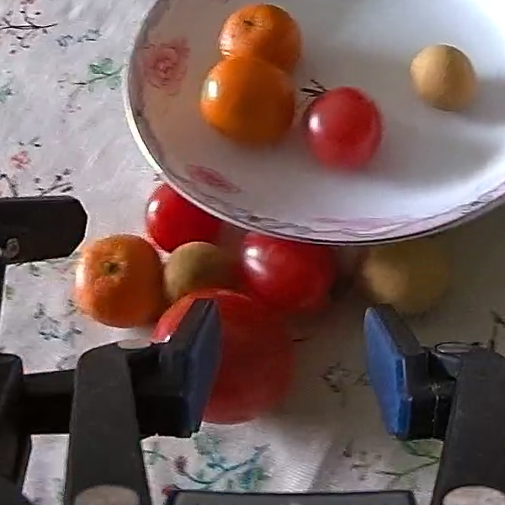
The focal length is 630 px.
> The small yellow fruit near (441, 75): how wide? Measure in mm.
24 mm
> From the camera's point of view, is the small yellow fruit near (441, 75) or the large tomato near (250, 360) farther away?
The small yellow fruit
